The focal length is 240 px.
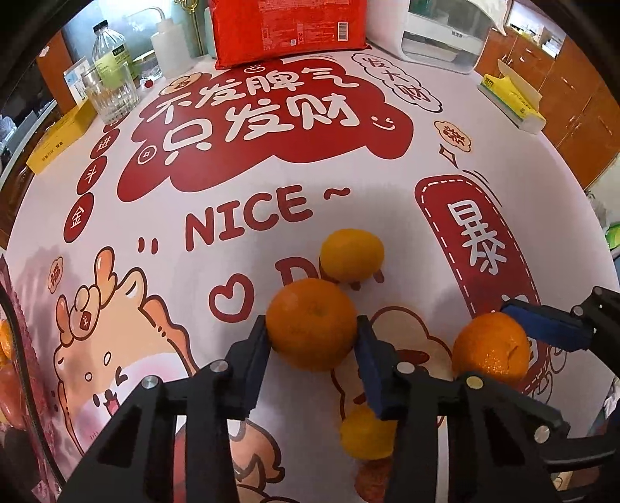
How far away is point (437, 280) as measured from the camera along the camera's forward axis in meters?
0.15

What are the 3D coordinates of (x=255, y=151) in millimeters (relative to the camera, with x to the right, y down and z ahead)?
(-46, -96, 187)

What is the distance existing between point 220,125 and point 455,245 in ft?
0.80

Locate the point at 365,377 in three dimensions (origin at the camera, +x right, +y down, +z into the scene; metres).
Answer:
(0.023, 0.047, 0.087)

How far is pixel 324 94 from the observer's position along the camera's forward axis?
0.755 ft

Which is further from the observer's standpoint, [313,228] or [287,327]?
[313,228]

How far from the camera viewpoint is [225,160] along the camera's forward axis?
18.3cm

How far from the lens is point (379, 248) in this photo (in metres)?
0.13

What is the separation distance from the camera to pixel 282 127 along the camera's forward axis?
7.94 inches

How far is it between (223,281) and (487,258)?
0.654 ft

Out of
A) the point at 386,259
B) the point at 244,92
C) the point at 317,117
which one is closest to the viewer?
the point at 386,259

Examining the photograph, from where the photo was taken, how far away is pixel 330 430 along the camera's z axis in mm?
111

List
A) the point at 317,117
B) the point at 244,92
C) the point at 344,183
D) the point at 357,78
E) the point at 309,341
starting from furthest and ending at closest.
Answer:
the point at 357,78, the point at 244,92, the point at 317,117, the point at 344,183, the point at 309,341

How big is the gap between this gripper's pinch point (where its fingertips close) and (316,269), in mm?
35

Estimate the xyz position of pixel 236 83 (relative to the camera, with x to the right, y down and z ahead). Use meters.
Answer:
(-0.098, -0.245, 0.247)

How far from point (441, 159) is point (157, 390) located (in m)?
0.27

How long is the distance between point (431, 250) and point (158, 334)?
0.640ft

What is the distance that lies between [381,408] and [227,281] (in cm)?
11.4

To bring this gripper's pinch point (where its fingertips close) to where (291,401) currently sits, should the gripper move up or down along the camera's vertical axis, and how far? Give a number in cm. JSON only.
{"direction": "down", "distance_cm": 4.3}

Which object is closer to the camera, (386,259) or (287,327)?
(287,327)

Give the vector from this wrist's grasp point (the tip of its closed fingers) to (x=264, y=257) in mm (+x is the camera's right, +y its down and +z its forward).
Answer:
(-28, -38, 19)

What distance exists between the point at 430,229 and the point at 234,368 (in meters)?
0.16

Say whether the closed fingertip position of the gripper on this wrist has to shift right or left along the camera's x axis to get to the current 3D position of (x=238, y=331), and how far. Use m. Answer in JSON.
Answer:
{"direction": "left", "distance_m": 0.041}

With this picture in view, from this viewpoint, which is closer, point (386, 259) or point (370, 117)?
point (386, 259)

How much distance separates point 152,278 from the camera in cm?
14.2

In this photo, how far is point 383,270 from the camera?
5.85 inches

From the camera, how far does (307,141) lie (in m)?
0.19
